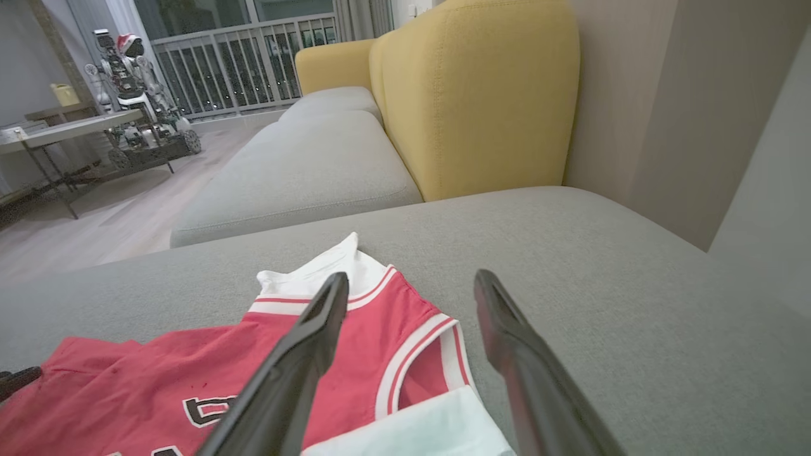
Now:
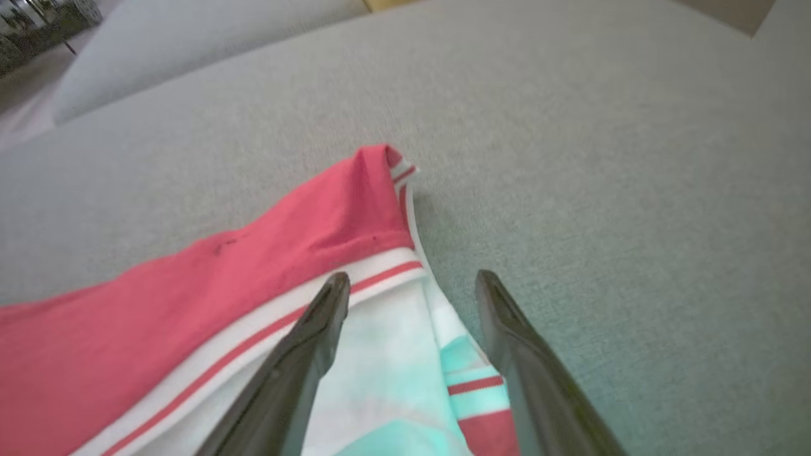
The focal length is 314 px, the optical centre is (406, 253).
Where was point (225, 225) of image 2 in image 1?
hidden
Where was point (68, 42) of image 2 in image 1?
[170, 162]
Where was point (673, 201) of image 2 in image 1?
[617, 368]
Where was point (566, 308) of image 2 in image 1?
hidden
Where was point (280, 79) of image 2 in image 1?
[361, 248]
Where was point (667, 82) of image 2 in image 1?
[619, 284]
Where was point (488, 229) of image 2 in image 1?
[494, 373]
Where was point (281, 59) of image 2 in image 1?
[361, 232]
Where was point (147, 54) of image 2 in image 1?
[256, 203]
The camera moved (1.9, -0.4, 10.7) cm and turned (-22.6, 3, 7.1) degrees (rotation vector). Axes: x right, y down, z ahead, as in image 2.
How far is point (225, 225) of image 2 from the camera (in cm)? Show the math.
Same point in image 1: hidden, so can't triangulate
Depth ≈ 18.5 cm
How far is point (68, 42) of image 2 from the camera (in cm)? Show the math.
Same point in image 1: (170, 162)
Lens distortion: too large to triangulate
Depth ≈ 191.8 cm
